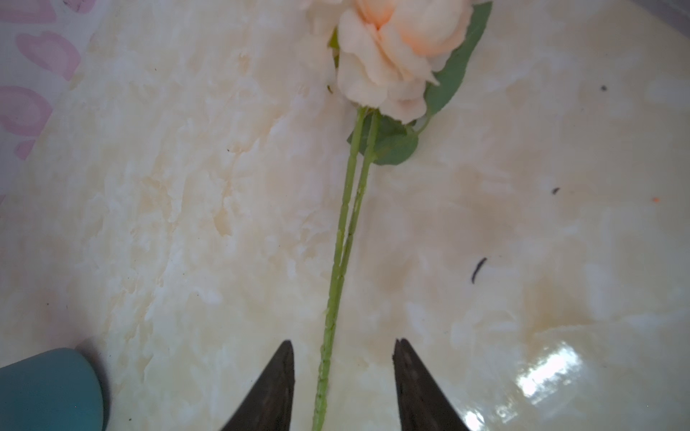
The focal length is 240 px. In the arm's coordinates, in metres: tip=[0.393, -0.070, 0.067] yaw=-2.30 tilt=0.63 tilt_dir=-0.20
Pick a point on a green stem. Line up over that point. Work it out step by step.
Green stem: pixel (334, 295)
Spot straight below the gripper: (371, 311)
Gap right in the picture ≈ -0.024 m
Gap up in the picture ≈ 0.007 m
Picture right, in the arm's axes = (cos(yaw), sin(yaw)) = (cos(-2.30), sin(-2.30)) = (-0.666, -0.746)
Picture up, in the arm's axes = (-sin(yaw), cos(yaw)) = (0.746, -0.666)
Move = gap right × picture right + gap up × picture up = -0.024 × (-0.666, -0.746) + 0.007 × (0.746, -0.666) = (0.021, 0.013) m
Target = tip + move = (0.393, -0.070) + (0.021, 0.013) = (0.414, -0.057) m
Distance to move = √(0.021² + 0.013²) = 0.025 m
Lined up already (within 0.02 m)? 0.025 ≥ 0.02, so no
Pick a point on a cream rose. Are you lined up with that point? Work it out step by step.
Cream rose: pixel (399, 38)
Spot straight below the gripper: (371, 311)
Gap right in the picture ≈ 0.025 m
Gap up in the picture ≈ 0.111 m
Picture right, in the arm's axes = (cos(yaw), sin(yaw)) = (cos(-2.30), sin(-2.30)) = (-0.666, -0.746)
Picture up, in the arm's axes = (-sin(yaw), cos(yaw)) = (0.746, -0.666)
Move = gap right × picture right + gap up × picture up = 0.025 × (-0.666, -0.746) + 0.111 × (0.746, -0.666) = (0.066, -0.093) m
Target = tip + move = (0.393, -0.070) + (0.066, -0.093) = (0.459, -0.163) m
Distance to move = √(0.066² + (-0.093)²) = 0.114 m
Lined up (within 0.02 m)? 0.114 ≥ 0.02, so no
